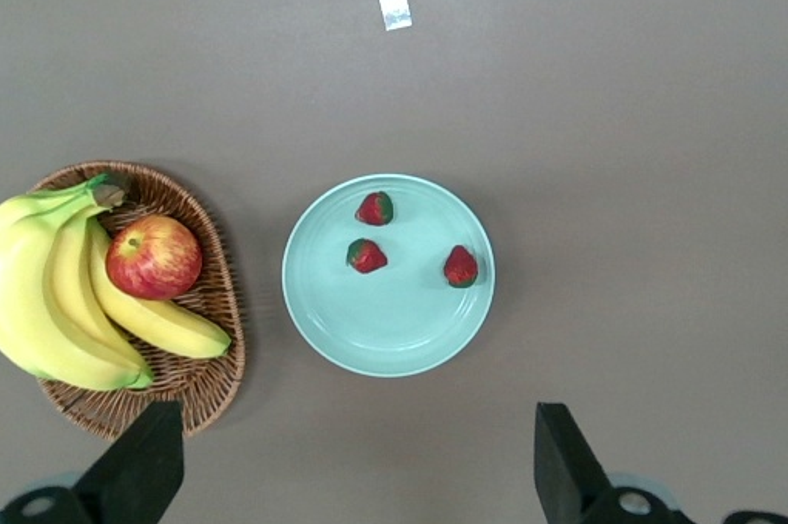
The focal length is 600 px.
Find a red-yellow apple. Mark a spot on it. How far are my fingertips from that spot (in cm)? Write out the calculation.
Where the fingertips would meet: pixel (360, 416), depth: about 16.4 cm
Red-yellow apple: pixel (154, 256), depth: about 49.8 cm
Ahead = object depth - fingertip depth = 49.8 - 16.4 = 33.4 cm
Right of the fingertips: about -19.3 cm
Down from the fingertips: about -0.7 cm
Distance = sqrt(ahead^2 + right^2 + down^2) = sqrt(33.4^2 + (-19.3)^2 + (-0.7)^2) = 38.6 cm
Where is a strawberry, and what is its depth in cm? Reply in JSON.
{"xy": [364, 256], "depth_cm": 54.9}
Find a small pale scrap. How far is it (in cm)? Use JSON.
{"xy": [395, 6], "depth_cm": 53.6}
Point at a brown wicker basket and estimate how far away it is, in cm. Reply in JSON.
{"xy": [202, 384], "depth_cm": 58.4}
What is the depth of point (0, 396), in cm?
60.1
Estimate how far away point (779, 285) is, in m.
0.587
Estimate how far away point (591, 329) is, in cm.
59.4
